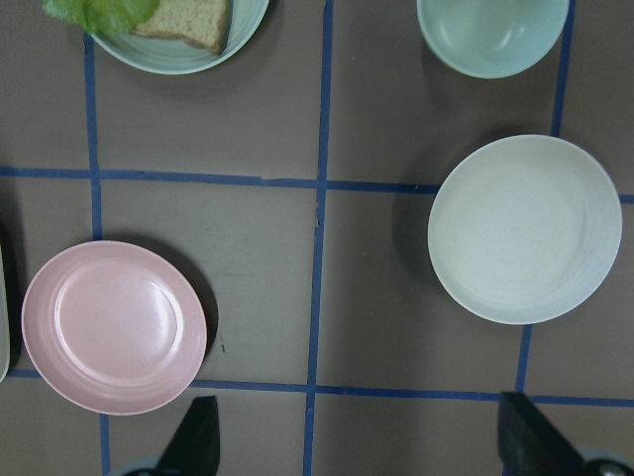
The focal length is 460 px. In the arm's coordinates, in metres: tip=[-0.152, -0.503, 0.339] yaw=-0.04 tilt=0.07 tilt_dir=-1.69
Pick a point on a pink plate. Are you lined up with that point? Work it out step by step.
Pink plate: at (115, 329)
Where the gripper would land: (332, 235)
Error right in the picture ≈ -0.250 m
Error up in the picture ≈ -0.108 m
Picture right, in the arm's axes = (cos(yaw), sin(yaw)) = (cos(-0.04), sin(-0.04)) = (0.999, -0.040)
Picture up, in the arm's axes = (-sin(yaw), cos(yaw)) = (0.040, 0.999)
Move = error right × picture right + error up × picture up = -0.250 × (0.999, -0.040) + (-0.108) × (0.040, 0.999) = (-0.254, -0.098) m
Target = tip + move = (-0.152, -0.503) + (-0.254, -0.098) = (-0.406, -0.601) m
Length of the move = √((-0.254)² + (-0.098)²) = 0.272 m
Lined up (within 0.02 m)? 0.272 ≥ 0.02, so no
